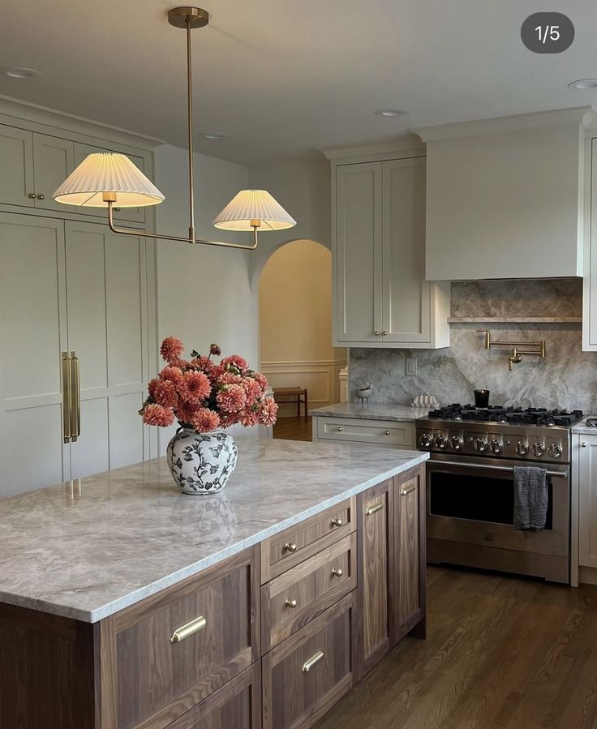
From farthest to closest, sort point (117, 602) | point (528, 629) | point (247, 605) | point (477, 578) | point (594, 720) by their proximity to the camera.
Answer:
point (477, 578), point (528, 629), point (594, 720), point (247, 605), point (117, 602)

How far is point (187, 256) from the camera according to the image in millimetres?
5312

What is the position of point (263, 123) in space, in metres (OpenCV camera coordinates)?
(-0.21, -1.44, 4.51)

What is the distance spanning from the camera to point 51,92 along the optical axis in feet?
12.6

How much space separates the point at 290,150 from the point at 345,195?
0.50 meters

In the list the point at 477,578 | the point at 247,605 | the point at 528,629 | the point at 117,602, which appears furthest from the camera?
the point at 477,578

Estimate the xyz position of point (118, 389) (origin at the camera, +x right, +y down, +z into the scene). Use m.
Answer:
(-1.14, 0.16, 4.80)

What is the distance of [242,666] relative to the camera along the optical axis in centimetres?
226

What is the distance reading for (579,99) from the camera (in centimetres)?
403

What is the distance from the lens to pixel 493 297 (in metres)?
5.04

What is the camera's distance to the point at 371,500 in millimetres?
3055

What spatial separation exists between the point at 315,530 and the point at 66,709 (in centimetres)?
108

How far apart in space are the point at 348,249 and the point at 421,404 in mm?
1193

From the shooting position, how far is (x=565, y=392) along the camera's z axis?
15.9 ft

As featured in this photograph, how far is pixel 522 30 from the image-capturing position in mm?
3020

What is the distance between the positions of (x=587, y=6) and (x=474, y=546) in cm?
299

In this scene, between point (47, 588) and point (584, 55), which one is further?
point (584, 55)

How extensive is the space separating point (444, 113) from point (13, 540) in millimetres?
3325

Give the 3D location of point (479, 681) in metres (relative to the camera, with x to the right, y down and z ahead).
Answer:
(0.77, 1.35, 3.20)

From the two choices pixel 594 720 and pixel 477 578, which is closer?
pixel 594 720

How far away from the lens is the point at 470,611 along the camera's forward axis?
395cm

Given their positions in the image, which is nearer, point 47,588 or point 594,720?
point 47,588

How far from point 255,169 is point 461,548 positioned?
321 cm
